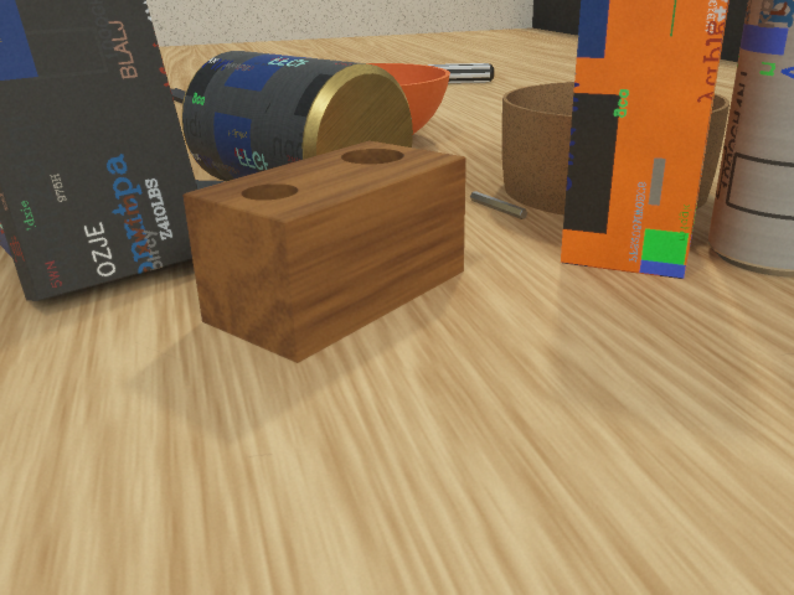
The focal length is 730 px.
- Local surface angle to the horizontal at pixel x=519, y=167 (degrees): 86 deg
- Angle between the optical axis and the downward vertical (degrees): 65 deg
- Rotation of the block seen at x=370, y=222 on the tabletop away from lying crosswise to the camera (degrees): 51 deg
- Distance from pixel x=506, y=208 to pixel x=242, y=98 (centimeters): 14.2 cm
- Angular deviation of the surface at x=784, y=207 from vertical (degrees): 0 deg
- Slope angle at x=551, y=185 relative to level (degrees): 85 deg
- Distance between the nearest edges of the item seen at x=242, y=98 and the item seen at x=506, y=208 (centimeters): 3.7 cm
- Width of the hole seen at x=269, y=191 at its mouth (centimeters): 1.9 cm
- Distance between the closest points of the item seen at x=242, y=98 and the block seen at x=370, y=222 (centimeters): 3.1 cm
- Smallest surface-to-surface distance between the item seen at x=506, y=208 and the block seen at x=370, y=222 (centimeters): 7.0 cm
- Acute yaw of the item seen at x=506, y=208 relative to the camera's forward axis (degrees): 33 deg
